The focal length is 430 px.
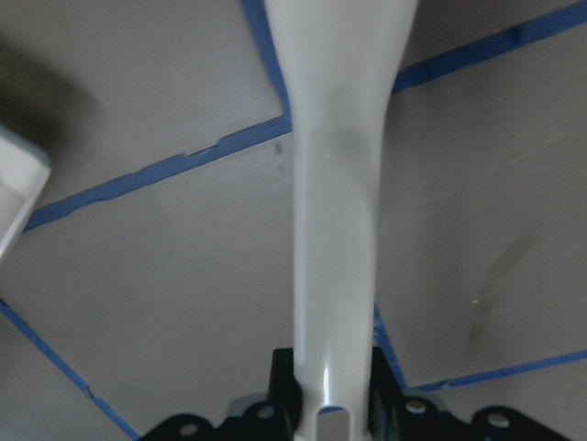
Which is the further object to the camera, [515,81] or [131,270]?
[131,270]

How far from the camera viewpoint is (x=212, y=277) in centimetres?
29.4

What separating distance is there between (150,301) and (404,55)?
230 millimetres

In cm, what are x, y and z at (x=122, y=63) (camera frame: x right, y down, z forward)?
(-8.7, -7.9, 21.4)

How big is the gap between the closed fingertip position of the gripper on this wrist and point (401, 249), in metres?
0.14

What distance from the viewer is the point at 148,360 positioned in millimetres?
341

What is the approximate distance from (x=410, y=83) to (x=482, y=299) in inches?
6.82

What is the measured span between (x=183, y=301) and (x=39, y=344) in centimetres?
12.5

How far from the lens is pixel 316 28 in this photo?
0.354ft

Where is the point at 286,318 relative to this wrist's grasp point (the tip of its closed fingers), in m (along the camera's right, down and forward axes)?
(-0.018, 0.015, 0.158)

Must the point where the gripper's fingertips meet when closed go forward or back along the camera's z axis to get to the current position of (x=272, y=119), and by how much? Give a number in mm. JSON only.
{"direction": "forward", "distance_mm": 72}

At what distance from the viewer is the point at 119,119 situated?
0.756 ft

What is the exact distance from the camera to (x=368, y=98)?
0.377 ft

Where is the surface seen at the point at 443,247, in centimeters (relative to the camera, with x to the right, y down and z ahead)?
(9.8, 1.8, 28.2)

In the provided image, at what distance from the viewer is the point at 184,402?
0.37m

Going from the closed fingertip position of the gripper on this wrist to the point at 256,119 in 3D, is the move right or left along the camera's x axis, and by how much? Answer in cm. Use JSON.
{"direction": "left", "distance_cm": 3.3}

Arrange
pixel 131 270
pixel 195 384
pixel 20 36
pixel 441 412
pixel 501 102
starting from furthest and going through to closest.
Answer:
pixel 195 384 → pixel 131 270 → pixel 501 102 → pixel 20 36 → pixel 441 412

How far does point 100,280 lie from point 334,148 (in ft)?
0.77

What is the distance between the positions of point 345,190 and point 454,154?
15.0cm

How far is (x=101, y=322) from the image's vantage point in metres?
0.32

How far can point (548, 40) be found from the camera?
21.0 cm

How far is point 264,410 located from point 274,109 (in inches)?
6.27

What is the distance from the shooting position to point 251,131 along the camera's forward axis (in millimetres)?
236

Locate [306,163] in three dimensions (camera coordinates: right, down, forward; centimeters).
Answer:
(0.3, -1.6, 12.2)

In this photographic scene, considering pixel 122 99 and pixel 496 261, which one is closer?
pixel 122 99

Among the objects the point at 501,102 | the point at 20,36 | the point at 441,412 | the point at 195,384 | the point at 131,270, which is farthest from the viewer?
the point at 195,384

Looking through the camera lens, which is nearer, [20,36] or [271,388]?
[271,388]
